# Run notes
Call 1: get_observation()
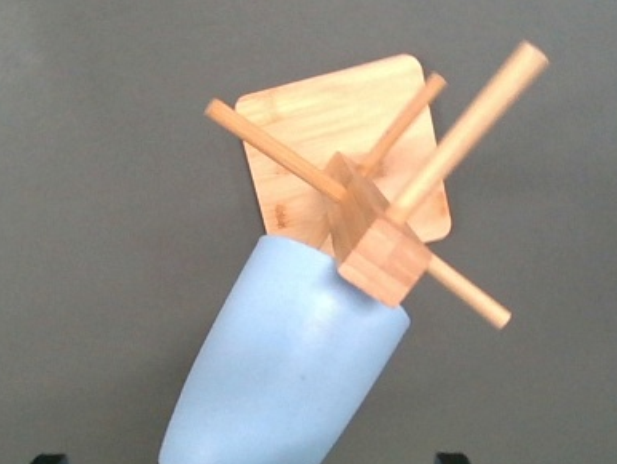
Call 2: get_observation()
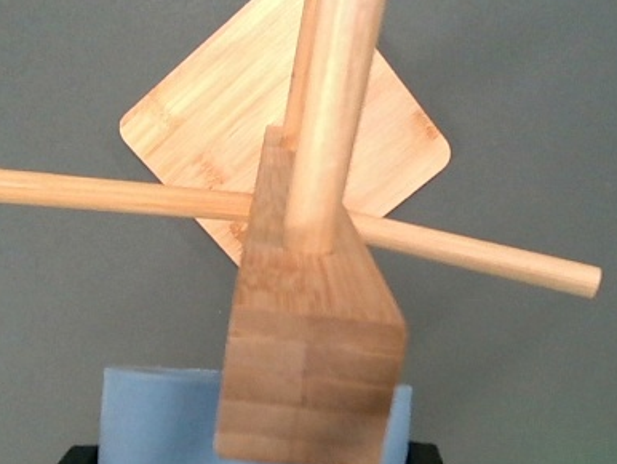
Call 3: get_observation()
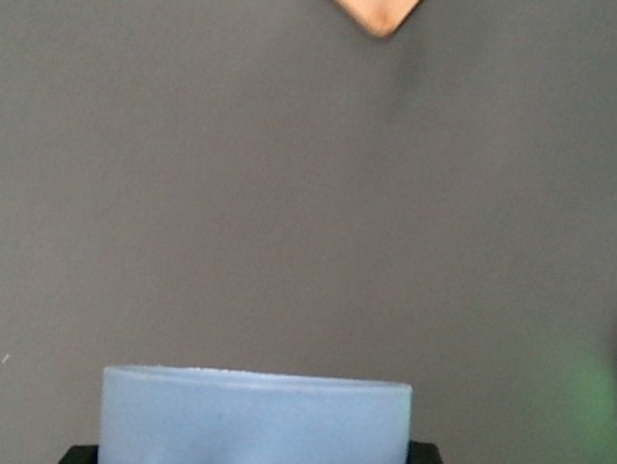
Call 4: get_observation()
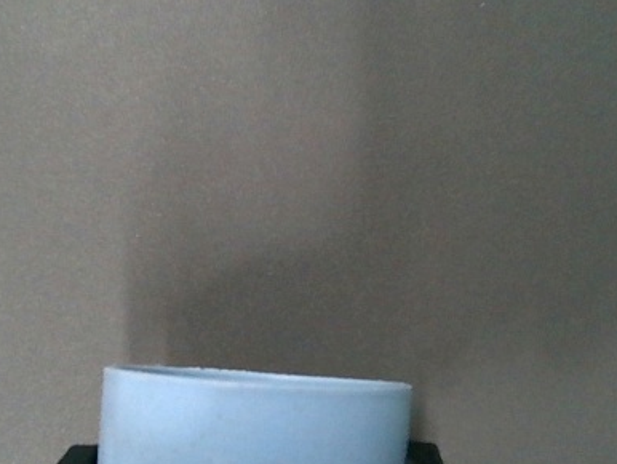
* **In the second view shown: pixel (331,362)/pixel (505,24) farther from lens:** Pixel (505,24).
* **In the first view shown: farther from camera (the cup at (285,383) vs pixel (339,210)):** Pixel (339,210).
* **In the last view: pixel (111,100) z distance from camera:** 194 mm.
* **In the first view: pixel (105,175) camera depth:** 551 mm.
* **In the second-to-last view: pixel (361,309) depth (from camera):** 538 mm.
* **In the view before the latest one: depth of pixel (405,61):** 500 mm.
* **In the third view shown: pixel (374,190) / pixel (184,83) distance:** 176 mm.
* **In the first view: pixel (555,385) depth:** 596 mm.
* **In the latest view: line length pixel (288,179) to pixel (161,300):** 55 mm.
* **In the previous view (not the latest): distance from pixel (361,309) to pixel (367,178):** 114 mm.
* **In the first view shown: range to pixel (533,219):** 565 mm.
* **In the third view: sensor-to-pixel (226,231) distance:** 515 mm.
